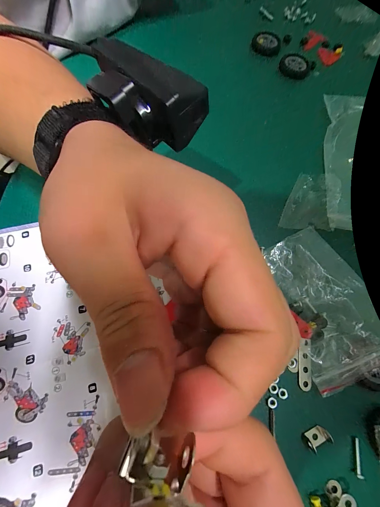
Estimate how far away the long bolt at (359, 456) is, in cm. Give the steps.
Endpoints: (355, 437), (361, 479)
Real span ≈ 3.0 cm
Apparent span = √((361 - 355)² + (479 - 437)²) = 42 px
Focal length ≈ 210 px
Distance from the camera = focal length × real span / apparent span = 210 × 3.0 / 42 = 15.0 cm
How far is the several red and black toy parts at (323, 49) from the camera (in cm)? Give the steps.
Endpoints: (305, 35), (338, 60)
Real span ≈ 5.5 cm
Apparent span = √((338 - 305)² + (60 - 35)²) = 41 px
Distance from the camera = focal length × real span / apparent span = 210 × 5.5 / 41 = 28.2 cm
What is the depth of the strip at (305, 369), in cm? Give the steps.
Endpoints: (302, 339), (305, 392)
Real span ≈ 4.2 cm
Apparent span = √((305 - 302)² + (392 - 339)²) = 53 px
Distance from the camera = focal length × real span / apparent span = 210 × 4.2 / 53 = 16.6 cm
